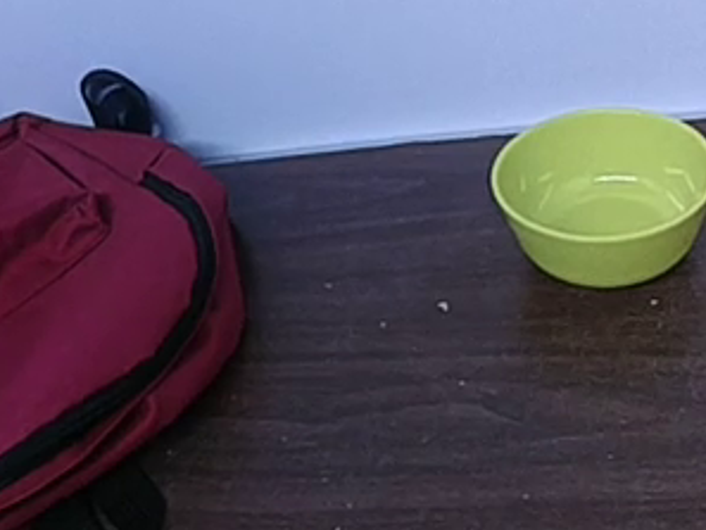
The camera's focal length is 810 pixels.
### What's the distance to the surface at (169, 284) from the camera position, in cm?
39.7 cm

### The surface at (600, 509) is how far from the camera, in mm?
298 mm

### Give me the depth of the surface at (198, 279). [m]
0.400 m

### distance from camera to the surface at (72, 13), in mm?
566 mm

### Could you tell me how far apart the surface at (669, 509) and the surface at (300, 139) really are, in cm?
39.5 cm

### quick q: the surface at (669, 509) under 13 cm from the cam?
no

